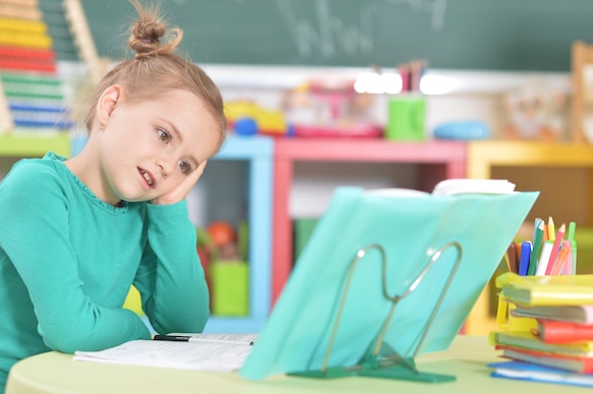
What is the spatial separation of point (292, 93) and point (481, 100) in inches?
27.1

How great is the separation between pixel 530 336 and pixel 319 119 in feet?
7.31

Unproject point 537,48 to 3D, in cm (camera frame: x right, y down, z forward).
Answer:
(85, -52, 329)

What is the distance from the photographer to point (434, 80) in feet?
10.7

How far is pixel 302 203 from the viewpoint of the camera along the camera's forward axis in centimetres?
335

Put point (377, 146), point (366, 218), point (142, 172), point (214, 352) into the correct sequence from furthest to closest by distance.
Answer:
1. point (377, 146)
2. point (142, 172)
3. point (214, 352)
4. point (366, 218)

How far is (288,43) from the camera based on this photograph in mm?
3197

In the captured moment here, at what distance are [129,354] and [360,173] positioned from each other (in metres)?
2.43

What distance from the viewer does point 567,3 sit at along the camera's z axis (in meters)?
3.29

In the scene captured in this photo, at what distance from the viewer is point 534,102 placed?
125 inches

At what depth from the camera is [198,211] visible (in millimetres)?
3288

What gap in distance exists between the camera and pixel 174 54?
1.35 m

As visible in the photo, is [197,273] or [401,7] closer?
[197,273]

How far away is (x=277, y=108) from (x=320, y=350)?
2.41m

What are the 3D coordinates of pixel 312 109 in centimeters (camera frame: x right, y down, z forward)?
(5, -30, 317)

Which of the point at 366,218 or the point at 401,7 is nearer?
the point at 366,218

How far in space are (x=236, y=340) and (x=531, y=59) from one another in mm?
2444

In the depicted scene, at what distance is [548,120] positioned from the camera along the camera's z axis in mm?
3249

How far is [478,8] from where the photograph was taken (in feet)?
10.7

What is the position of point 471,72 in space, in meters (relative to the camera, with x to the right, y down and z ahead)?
(0.61, -0.43, 3.26)

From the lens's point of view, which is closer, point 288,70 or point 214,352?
point 214,352

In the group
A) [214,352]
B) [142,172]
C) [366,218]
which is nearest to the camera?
[366,218]

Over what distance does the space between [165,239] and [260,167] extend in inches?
60.8
